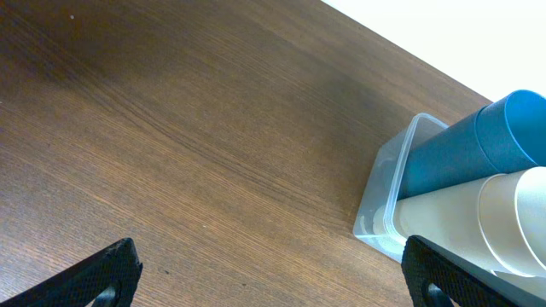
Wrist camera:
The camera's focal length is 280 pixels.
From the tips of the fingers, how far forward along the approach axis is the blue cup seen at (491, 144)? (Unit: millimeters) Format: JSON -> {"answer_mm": 173}
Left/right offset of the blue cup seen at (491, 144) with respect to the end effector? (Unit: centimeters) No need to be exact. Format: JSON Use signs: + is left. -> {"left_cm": -21}
